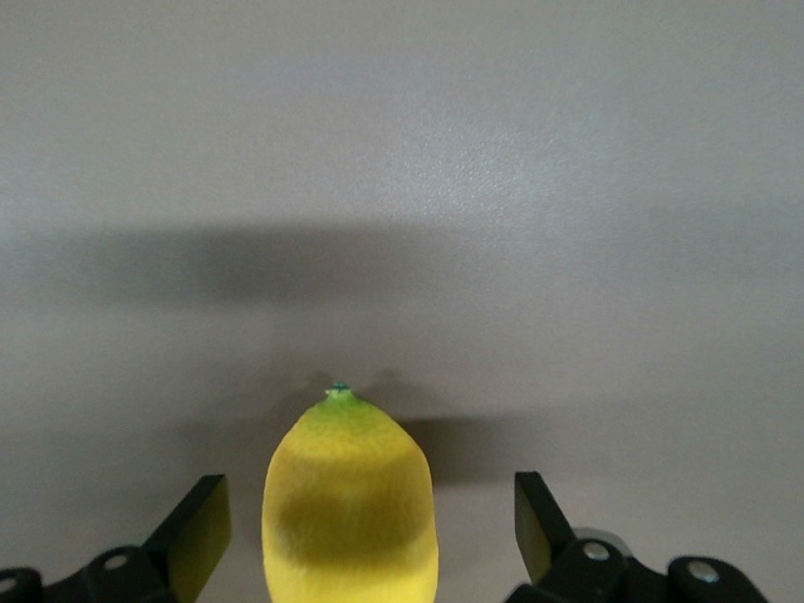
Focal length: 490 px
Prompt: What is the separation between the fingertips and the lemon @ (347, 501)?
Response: approximately 2.0 cm

